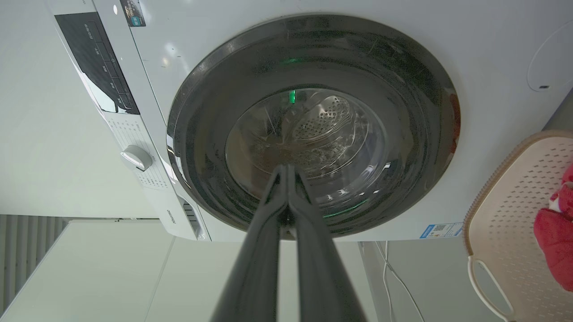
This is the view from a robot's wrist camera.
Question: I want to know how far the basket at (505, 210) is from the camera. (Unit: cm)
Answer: 42.5

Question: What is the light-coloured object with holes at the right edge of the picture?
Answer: A laundry basket.

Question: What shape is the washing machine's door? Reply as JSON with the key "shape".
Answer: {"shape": "round"}

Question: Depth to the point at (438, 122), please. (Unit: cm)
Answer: 33.9

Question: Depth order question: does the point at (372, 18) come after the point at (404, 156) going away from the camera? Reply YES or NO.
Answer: NO

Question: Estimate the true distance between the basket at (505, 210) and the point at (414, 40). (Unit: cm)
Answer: 40.1

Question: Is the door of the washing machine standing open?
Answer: No, it's closed.

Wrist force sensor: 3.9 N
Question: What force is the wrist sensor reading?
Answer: The wrist force sensor reads 3.9 N.

